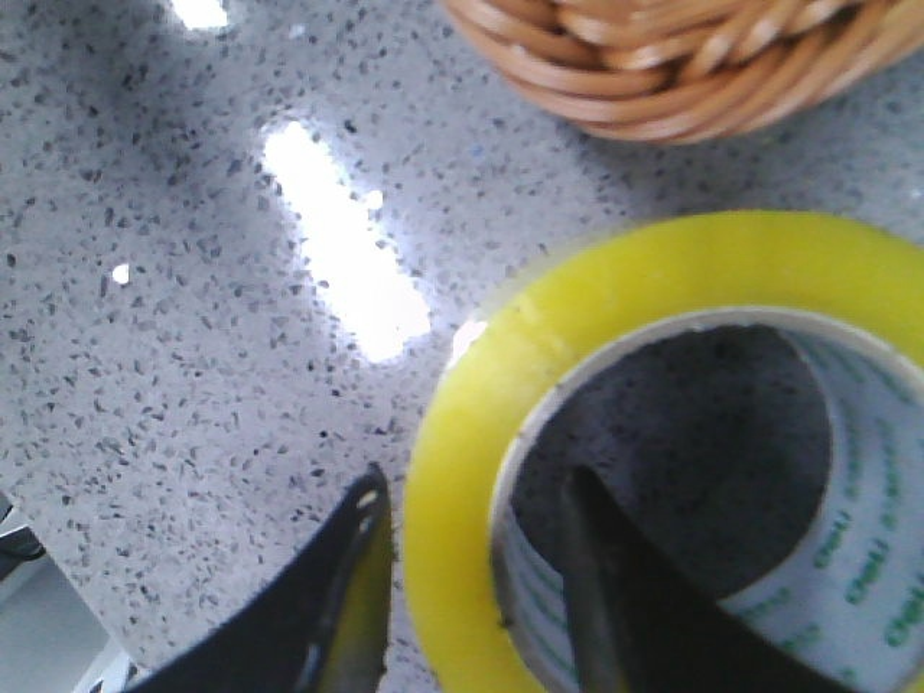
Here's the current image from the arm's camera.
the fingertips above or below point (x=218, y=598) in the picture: above
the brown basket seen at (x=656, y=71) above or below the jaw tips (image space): above
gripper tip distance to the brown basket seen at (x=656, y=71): 7 cm
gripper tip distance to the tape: 7 cm
